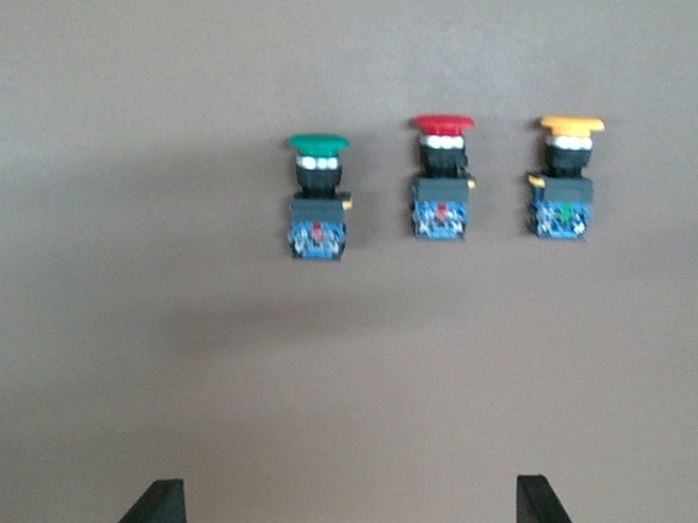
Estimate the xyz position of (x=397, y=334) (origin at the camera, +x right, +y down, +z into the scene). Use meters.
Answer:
(0.035, 0.053, 0.408)

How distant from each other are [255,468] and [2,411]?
0.623ft

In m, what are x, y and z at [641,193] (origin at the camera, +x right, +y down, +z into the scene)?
(0.204, -0.048, 0.380)

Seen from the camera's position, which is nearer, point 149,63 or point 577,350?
point 149,63

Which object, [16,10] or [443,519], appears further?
[443,519]

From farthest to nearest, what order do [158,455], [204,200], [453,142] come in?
[158,455] → [204,200] → [453,142]

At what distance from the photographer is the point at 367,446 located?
0.431 meters

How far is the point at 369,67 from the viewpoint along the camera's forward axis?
36.4cm

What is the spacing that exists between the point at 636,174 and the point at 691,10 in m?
0.106

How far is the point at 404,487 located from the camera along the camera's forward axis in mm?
440

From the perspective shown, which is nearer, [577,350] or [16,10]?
[16,10]

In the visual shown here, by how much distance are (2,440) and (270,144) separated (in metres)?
0.301

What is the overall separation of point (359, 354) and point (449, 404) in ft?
0.263

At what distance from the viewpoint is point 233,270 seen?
0.398 m

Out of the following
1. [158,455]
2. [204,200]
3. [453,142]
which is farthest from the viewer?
[158,455]

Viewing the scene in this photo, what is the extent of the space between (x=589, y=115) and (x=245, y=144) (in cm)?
22.8

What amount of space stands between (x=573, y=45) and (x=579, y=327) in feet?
0.640

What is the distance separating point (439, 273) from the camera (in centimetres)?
39.6

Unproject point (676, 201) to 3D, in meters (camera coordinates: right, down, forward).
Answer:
(0.230, -0.042, 0.381)

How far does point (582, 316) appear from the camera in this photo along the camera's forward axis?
0.403m

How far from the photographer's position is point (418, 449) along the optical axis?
43.1 centimetres

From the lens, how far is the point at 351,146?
376mm

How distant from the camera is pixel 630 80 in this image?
36.1 cm
